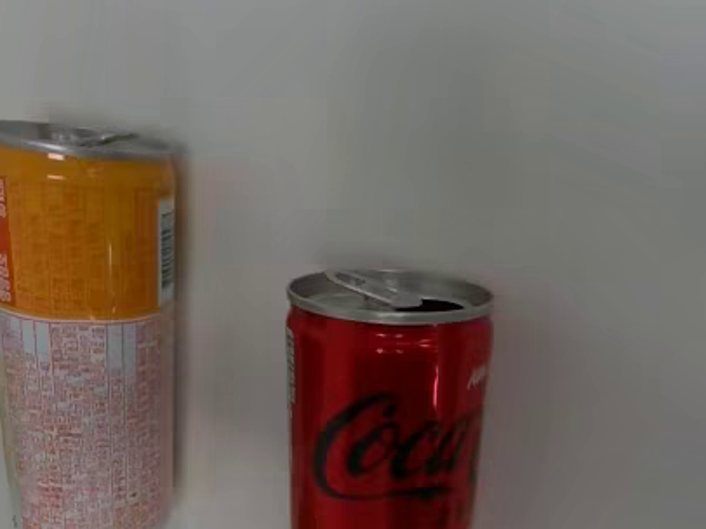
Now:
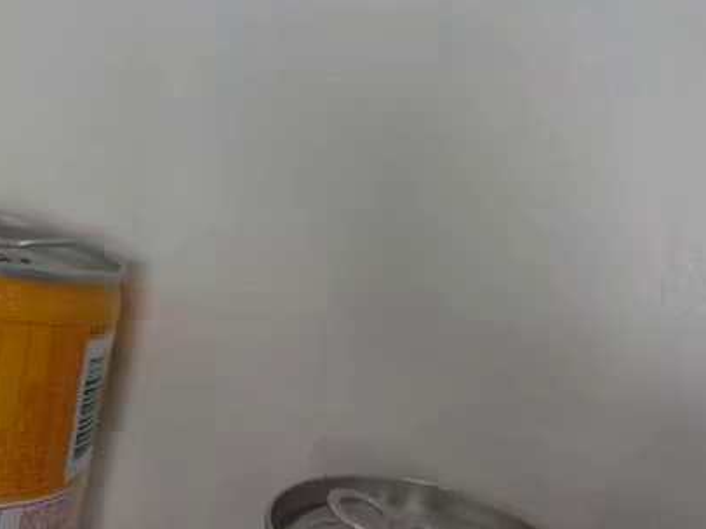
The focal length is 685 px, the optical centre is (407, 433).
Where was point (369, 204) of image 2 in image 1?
[334, 69]
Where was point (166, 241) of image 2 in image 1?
[199, 125]
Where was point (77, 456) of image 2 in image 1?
[164, 287]
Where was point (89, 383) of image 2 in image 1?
[164, 232]
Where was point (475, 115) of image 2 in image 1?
out of view
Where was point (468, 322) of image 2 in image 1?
[415, 145]
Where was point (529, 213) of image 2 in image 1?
[444, 54]
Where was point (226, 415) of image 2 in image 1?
[262, 248]
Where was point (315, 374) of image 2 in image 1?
[317, 205]
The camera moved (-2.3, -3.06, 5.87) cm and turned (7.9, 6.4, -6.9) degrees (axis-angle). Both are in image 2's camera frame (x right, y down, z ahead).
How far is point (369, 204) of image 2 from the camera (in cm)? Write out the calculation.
Match in image 1: (334, 69)
Lens distortion: small
Without the rotation = (334, 69) rotated by (-7.9, -6.4, 6.9) degrees = (299, 168)
Parallax in x = 299 - 369 = -70 px
Pixels from centre = 299 - 407 = -108 px
Depth = (focal length × move right - pixels from centre × move ahead) / parallax = (685 × (-2.3) - (-108) × 5.87) / (-70) = (-1575.5 - (-633.96)) / (-70) = -941.54 / (-70) = 13.5 cm
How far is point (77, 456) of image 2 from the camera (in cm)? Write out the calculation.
Match in image 1: (164, 287)
Lens distortion: small
Without the rotation = (164, 287) rotated by (-7.9, -6.4, 6.9) degrees = (95, 346)
Parallax in y = 346 - 456 = -110 px
Pixels from centre = 346 - 433 = -87 px
Depth = (focal length × move down - pixels from centre × move ahead) / parallax = (685 × (-3.06) - (-87) × 5.87) / (-110) = (-2096.1 - (-510.69)) / (-110) = -1585.41 / (-110) = 14.4 cm
